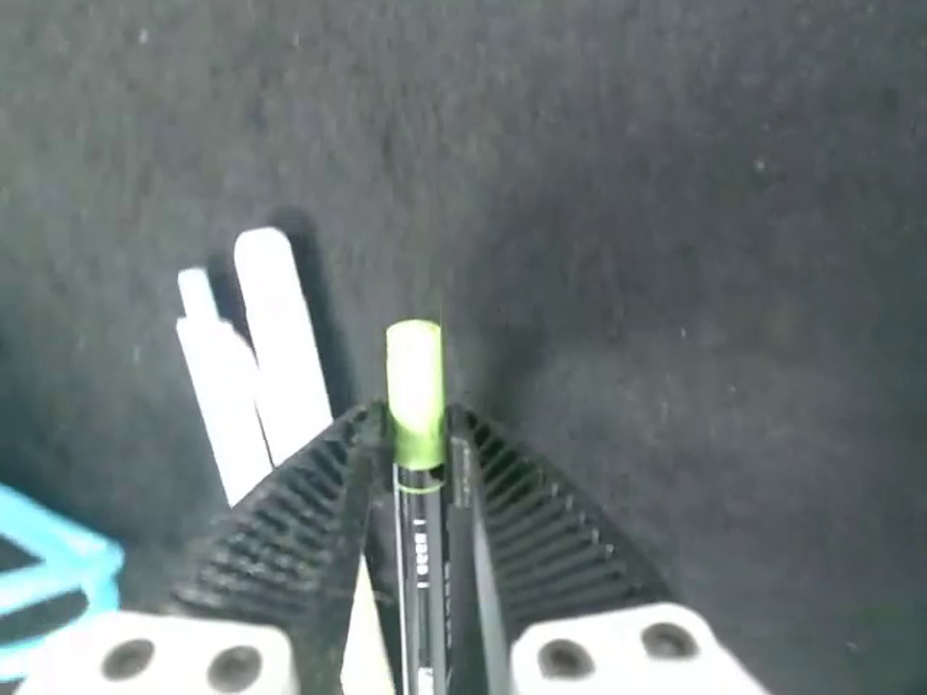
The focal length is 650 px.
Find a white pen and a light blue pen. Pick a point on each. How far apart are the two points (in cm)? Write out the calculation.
White pen: pixel (283, 362), depth ≈ 14.0 cm
Light blue pen: pixel (217, 398), depth ≈ 14.5 cm
Gap across the image ≈ 1.8 cm
Depth gap = 14.5 - 14.0 = 0.5 cm
Distance = √(gap across the image² + depth gap²) = √(1.8² + 0.5²) = 1.9 cm
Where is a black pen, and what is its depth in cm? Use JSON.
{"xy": [416, 384], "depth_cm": 11.9}
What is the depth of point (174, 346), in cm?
15.1
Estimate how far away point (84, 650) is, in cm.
7.1
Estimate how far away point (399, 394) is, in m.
0.121
